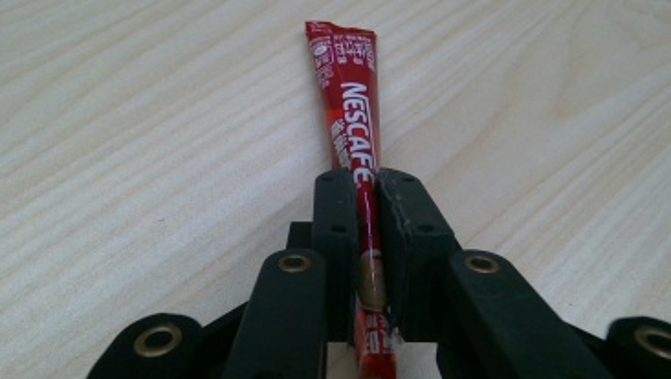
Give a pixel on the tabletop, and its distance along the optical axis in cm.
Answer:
(107,108), 13.4 cm

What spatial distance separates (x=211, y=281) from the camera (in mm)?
111

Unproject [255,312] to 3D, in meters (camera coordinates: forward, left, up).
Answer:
(0.060, 0.012, -0.019)

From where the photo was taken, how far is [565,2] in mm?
172

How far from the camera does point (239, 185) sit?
12.5cm

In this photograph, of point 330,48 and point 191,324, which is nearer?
point 191,324

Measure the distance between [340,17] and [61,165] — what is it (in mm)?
114

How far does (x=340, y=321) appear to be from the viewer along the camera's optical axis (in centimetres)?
8.0

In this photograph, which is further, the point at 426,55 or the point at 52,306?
the point at 426,55

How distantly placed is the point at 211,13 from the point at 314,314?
139 millimetres

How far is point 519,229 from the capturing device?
12.4 cm

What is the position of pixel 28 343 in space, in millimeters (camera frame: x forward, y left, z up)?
(102, 80, -40)

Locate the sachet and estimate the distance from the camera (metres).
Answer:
(351, 101), 0.113 metres

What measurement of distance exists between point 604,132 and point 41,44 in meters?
0.209

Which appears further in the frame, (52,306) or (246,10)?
(246,10)

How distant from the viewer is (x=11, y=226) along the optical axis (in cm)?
11.5

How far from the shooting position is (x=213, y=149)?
13.0 centimetres

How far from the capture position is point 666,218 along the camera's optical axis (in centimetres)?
12.9
